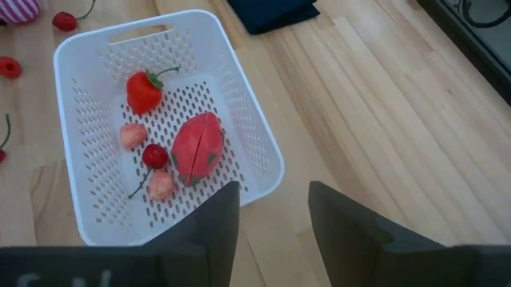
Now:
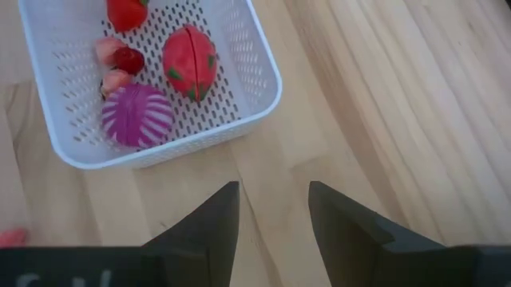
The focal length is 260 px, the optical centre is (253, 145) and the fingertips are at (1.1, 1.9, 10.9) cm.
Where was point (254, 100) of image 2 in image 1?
[260, 172]
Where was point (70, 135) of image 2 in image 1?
[94, 217]
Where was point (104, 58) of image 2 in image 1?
[127, 143]
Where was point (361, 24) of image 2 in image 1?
[350, 93]
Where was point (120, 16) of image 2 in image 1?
[138, 101]
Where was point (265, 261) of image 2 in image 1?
out of view
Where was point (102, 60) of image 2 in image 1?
[124, 144]
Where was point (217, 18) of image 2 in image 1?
[223, 97]
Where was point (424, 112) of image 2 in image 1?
[419, 171]
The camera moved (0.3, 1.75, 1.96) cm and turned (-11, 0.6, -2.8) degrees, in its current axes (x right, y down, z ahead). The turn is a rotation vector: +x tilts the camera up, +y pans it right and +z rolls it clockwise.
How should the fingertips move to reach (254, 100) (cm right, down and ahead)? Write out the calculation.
In image 1: (260, 172)
Lens distortion: small
With the camera's turn undone = (260, 172) rotated by (11, -0.6, 2.8) degrees = (257, 122)
Shift in y = 122 - 100 = 22 px
Pixels from centre = 122 - 145 = -23 px
Depth = (focal length · move down - pixels from centre · move ahead) / shift = (260 · 1.75 - (-23) · 1.96) / 22 = (455 - (-45.08)) / 22 = 500.08 / 22 = 22.7 cm
Right of the camera = (x - centre x) · depth / focal length = (254 - 253) · 22.7 / 260 = 0.1 cm
Down from the camera = (y - centre y) · depth / focal length = (100 - 145) · 22.7 / 260 = -3.9 cm
Offset = (right, down, depth) - fingertips = (0.1, -3.9, 22.7) - (1.1, 1.9, 10.9) = (-1.0, -5.8, 11.8) cm
Is that point where the fingertips would close? no
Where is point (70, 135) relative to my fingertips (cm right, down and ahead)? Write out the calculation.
In image 1: (94, 217)
Lens distortion: small
With the camera's turn undone = (94, 217) rotated by (11, -0.6, 2.8) degrees = (93, 158)
Shift in x = 93 - 70 = 23 px
Pixels from centre = 93 - 253 = -160 px
Depth = (focal length · move right - pixels from centre · move ahead) / shift = (260 · 0.3 - (-160) · 1.96) / 23 = (78 - (-313.6)) / 23 = 391.6 / 23 = 17.0 cm
Right of the camera = (x - centre x) · depth / focal length = (70 - 253) · 17.0 / 260 = -12.0 cm
Down from the camera = (y - centre y) · depth / focal length = (135 - 145) · 17.0 / 260 = -0.7 cm
Offset = (right, down, depth) - fingertips = (-12.0, -0.7, 17.0) - (1.1, 1.9, 10.9) = (-13.1, -2.6, 6.1) cm
Is that point where the fingertips would close? no
